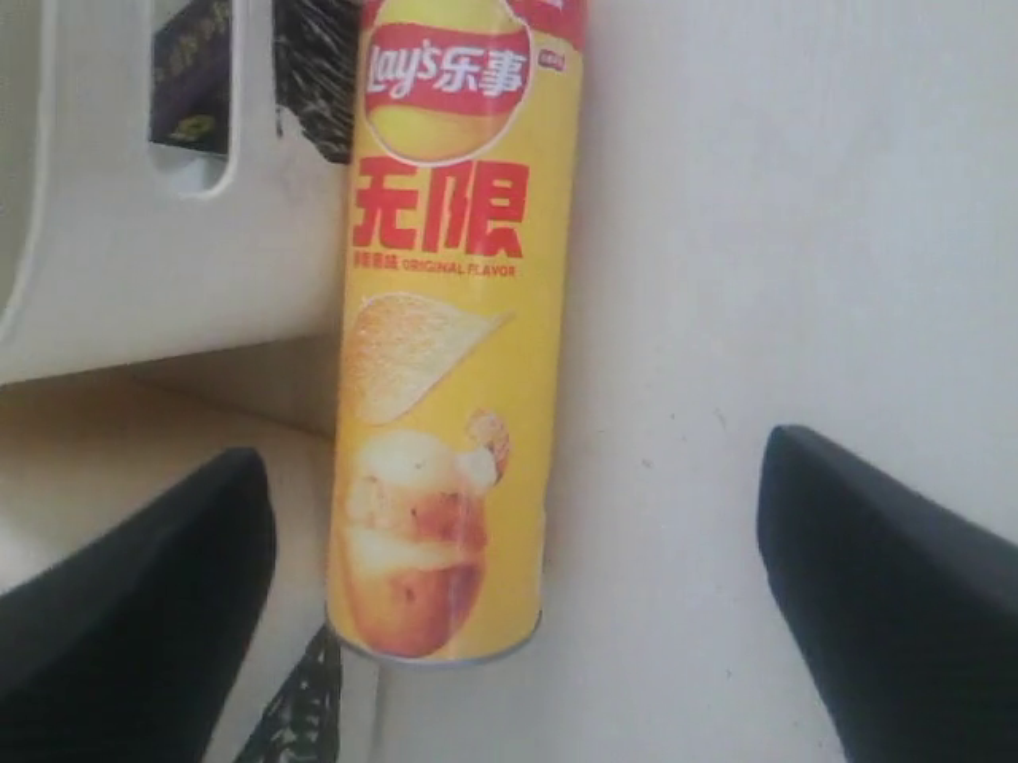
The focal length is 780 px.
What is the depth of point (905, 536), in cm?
8.6
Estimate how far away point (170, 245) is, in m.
0.173
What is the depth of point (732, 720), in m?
0.235
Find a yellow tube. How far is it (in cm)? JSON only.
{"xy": [454, 352], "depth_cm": 19.4}
